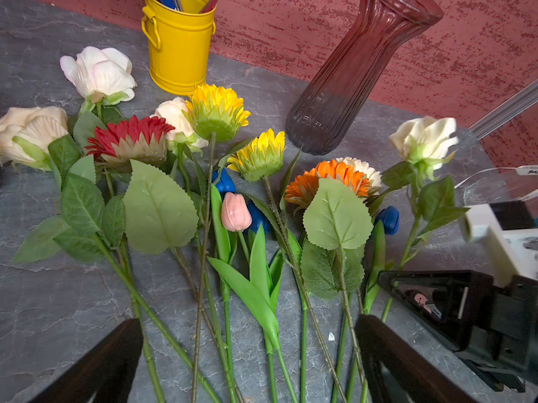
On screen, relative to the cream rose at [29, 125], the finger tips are lower.
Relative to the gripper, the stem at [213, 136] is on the left.
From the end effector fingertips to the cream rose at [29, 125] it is 0.276 metres.
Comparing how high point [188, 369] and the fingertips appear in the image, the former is lower.
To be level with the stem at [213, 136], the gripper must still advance 0.242 metres.
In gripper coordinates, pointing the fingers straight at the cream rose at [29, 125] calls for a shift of 0.215 metres to the left and 0.050 metres up.
